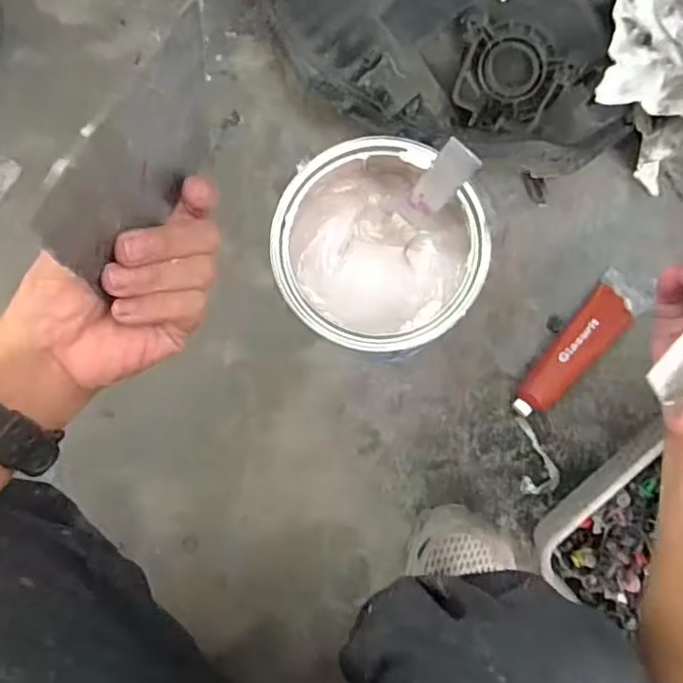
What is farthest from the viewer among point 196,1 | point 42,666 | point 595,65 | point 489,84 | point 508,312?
point 508,312

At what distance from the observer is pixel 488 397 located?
0.643m

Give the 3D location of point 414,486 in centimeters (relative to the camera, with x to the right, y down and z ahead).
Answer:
(7.4, 14.7, 64.5)

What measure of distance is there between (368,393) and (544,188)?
0.287 m

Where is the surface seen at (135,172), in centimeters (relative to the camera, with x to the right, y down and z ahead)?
(-9.8, -8.1, 28.8)

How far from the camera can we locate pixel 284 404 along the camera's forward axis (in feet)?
2.171

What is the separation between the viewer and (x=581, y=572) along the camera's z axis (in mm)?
570

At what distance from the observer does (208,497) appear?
666 mm

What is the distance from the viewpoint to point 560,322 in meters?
0.640

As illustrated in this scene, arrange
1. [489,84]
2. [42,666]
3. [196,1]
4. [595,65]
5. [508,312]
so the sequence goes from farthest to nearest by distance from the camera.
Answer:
[508,312] > [489,84] > [595,65] > [42,666] > [196,1]

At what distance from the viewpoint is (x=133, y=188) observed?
0.959ft

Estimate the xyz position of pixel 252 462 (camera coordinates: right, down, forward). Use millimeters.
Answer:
(-95, 128, 664)

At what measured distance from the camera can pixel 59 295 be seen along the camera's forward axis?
0.948ft

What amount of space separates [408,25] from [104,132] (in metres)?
0.399

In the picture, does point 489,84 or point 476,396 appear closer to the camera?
point 489,84

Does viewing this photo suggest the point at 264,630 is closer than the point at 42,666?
No

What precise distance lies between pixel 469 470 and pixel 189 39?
1.618 ft

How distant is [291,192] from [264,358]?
0.787 feet

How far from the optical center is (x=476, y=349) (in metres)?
0.645

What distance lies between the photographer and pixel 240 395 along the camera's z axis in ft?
2.195

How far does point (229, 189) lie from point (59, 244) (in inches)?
17.54

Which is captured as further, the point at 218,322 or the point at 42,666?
the point at 218,322

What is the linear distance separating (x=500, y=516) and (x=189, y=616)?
0.330m
